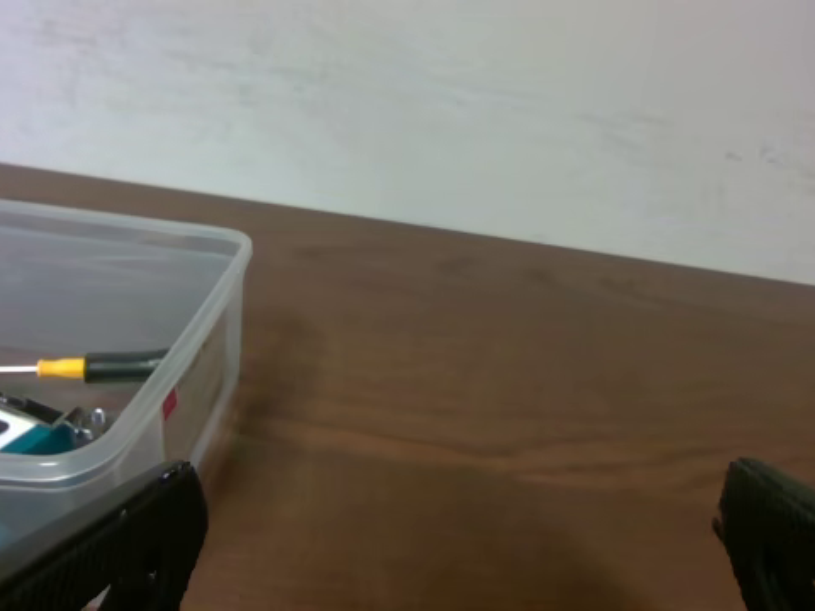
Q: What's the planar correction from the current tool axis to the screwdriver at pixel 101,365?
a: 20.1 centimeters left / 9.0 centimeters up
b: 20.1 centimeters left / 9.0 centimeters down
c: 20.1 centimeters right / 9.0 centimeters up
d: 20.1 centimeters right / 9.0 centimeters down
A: b: 20.1 centimeters left / 9.0 centimeters down
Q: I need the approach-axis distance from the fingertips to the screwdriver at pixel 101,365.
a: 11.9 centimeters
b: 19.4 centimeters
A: b: 19.4 centimeters
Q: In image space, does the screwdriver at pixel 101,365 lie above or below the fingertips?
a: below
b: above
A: b: above
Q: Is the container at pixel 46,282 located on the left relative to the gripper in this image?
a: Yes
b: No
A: a: Yes
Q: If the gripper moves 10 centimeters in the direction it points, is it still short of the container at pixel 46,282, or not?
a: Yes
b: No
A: a: Yes
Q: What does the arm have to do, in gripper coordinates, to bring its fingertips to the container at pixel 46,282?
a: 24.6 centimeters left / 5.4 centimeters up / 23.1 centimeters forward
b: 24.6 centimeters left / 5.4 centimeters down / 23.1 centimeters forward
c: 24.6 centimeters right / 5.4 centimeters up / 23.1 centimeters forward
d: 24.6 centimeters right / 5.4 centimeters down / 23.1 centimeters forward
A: b: 24.6 centimeters left / 5.4 centimeters down / 23.1 centimeters forward
